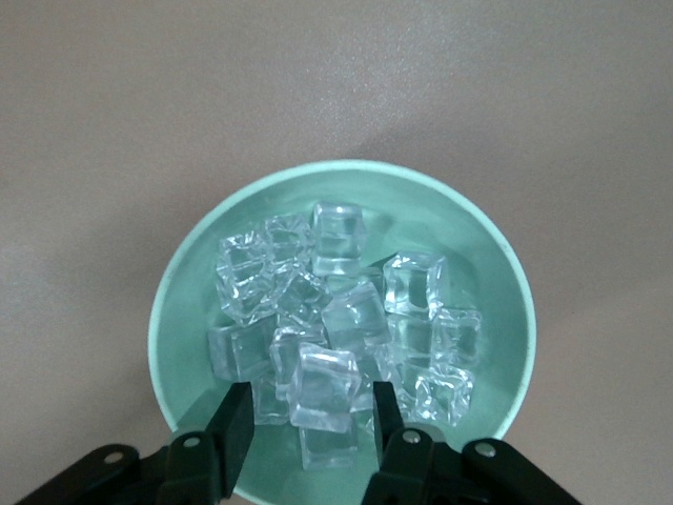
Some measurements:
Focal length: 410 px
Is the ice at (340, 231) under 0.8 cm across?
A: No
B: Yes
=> A: No
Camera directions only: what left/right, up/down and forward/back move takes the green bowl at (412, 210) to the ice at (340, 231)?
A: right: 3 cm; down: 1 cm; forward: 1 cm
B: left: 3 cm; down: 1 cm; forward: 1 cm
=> B: left: 3 cm; down: 1 cm; forward: 1 cm
